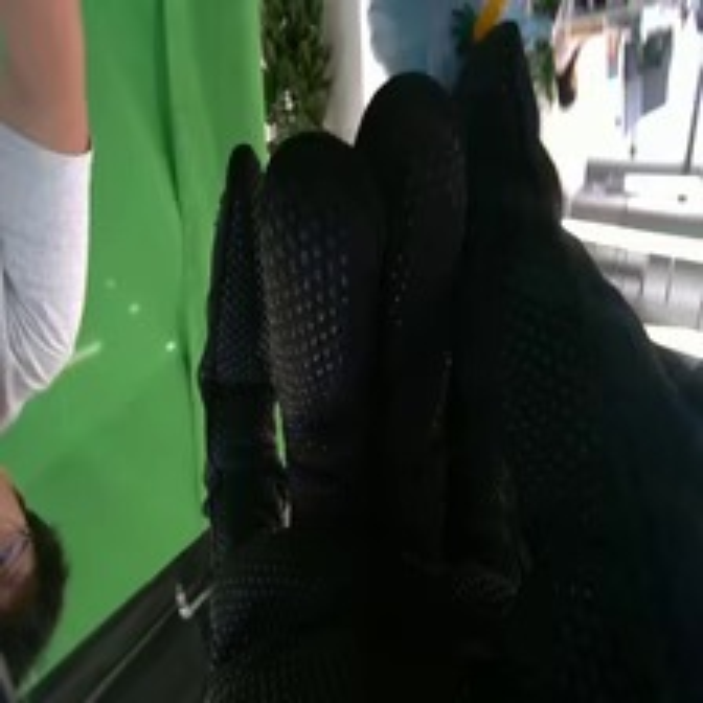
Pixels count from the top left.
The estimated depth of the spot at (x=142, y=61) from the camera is 98.0 cm.
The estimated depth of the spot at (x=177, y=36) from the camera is 103.2 cm.
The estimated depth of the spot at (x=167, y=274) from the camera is 111.0 cm.
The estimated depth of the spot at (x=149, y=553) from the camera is 120.3 cm.
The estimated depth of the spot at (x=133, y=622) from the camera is 203.7 cm.
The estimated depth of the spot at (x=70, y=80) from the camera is 49.3 cm.
